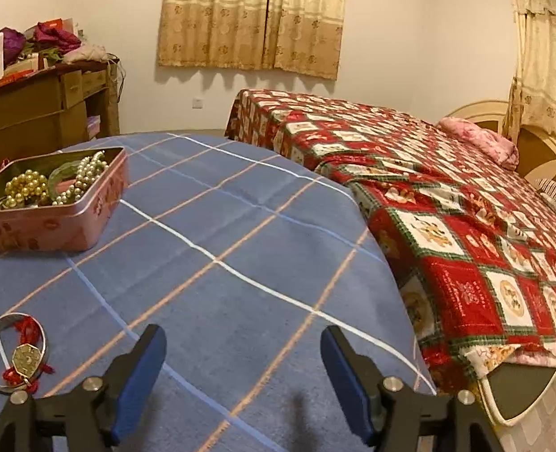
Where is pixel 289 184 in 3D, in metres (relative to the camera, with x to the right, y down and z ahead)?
(0.015, -0.052, 0.342)

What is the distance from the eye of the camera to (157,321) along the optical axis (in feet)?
0.527

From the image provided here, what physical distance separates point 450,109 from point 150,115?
2.707 meters

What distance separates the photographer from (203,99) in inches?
83.30

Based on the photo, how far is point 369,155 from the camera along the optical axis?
52.8 cm

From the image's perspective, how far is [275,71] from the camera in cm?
213.5

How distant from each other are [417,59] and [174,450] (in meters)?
3.343

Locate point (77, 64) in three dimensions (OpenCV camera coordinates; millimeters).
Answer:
(-918, -839, 893)

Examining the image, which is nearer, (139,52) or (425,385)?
(425,385)

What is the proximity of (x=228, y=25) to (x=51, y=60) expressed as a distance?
1.345 metres

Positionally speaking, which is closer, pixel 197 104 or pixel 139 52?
pixel 139 52

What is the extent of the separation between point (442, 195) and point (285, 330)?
38.7cm

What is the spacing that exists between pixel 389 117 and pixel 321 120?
80.9 centimetres

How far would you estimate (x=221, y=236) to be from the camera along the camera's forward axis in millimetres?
247

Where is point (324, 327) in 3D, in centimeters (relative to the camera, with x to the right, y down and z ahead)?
(3.3, 6.7, 17.4)

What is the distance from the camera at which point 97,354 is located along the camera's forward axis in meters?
0.129

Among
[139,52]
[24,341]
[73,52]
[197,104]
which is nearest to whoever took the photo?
[24,341]

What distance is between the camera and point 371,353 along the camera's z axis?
0.513 feet

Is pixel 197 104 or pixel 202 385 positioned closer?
pixel 202 385

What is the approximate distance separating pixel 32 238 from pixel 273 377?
243 mm

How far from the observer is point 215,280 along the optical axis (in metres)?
0.201

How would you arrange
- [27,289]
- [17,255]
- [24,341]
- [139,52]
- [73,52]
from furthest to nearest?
[139,52]
[73,52]
[17,255]
[27,289]
[24,341]

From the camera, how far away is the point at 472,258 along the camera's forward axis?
294 millimetres
